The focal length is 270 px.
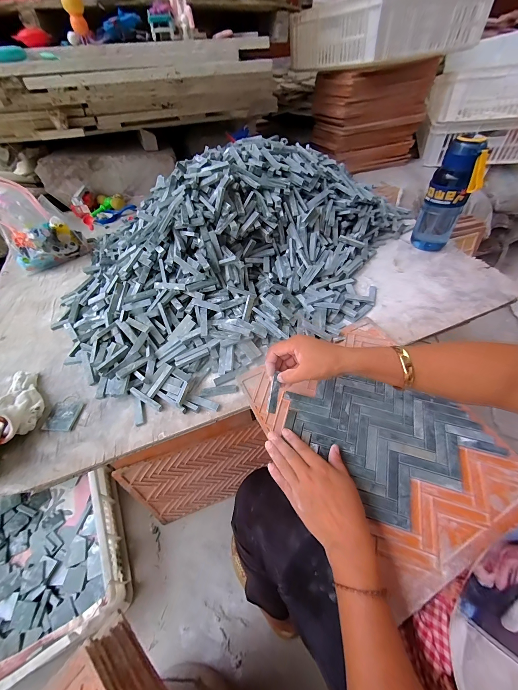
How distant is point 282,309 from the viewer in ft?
1.674

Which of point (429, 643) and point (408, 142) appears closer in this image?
point (429, 643)

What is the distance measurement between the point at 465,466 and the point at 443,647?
19.7 centimetres

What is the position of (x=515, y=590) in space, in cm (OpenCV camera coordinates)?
(19.8, 18.9, 20.6)

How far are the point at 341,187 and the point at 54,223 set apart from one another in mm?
704

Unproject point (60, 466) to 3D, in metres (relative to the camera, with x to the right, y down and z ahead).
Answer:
(-0.288, 0.176, 0.388)

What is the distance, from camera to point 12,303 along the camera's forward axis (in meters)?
0.617

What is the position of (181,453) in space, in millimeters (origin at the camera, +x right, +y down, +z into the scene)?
(-167, 234, 578)

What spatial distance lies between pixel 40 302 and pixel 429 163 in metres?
1.421

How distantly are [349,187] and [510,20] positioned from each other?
1.949 metres

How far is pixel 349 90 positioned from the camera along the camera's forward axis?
2.803 feet

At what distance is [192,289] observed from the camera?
1.689 ft

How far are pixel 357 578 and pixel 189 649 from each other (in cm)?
55.4

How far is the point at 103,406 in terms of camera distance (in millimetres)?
447

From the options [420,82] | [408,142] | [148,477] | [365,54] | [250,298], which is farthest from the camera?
[408,142]

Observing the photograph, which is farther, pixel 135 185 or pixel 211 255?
pixel 135 185

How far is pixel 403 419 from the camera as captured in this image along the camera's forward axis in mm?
405

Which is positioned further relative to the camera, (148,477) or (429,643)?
(148,477)

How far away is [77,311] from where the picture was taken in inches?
22.25

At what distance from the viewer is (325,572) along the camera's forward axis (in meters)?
0.334

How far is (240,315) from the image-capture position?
517mm

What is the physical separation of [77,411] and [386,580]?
48.5 centimetres

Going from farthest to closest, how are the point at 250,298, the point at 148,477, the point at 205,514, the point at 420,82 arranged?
the point at 420,82 > the point at 205,514 > the point at 148,477 > the point at 250,298
